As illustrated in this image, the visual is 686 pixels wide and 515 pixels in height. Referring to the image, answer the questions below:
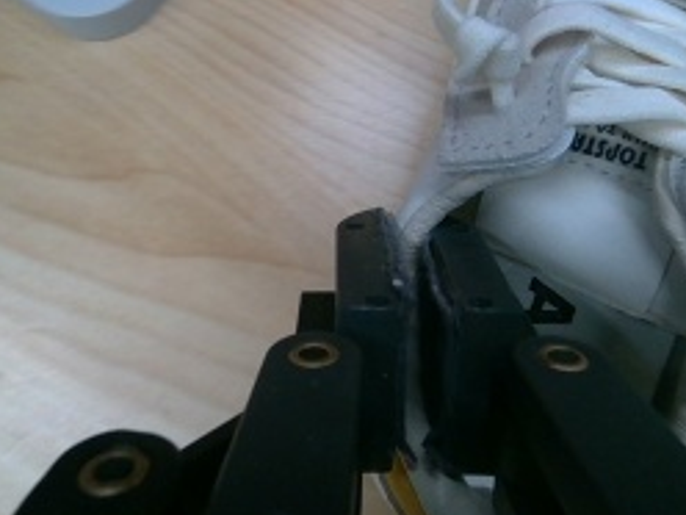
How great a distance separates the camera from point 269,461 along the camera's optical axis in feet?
0.190

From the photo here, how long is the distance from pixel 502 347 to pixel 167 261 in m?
0.116

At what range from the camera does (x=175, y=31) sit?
7.15 inches

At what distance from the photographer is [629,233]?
9.6 centimetres

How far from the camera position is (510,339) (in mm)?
78

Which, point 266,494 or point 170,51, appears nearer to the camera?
point 266,494

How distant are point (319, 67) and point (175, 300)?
8.0 cm

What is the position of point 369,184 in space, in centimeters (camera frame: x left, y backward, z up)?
(-0.8, -17.5, 2.1)

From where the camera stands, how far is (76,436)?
0.533 feet

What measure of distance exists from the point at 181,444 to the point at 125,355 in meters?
0.028

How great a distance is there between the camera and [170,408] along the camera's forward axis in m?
0.164

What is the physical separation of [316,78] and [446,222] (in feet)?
0.299

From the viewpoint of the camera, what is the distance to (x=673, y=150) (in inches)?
3.64

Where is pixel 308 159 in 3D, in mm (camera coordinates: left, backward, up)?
(10, -176, 29)

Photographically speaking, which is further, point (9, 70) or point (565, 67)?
point (9, 70)

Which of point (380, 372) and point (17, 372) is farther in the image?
point (17, 372)

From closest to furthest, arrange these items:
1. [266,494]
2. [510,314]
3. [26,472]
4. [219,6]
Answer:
[266,494] < [510,314] < [26,472] < [219,6]

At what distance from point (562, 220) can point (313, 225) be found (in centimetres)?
8.6

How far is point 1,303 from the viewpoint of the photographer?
0.168 metres

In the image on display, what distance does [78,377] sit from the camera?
16.5cm

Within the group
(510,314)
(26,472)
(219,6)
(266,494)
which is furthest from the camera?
(219,6)

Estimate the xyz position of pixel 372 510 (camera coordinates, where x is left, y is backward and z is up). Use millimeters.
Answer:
(-8, -161, -67)
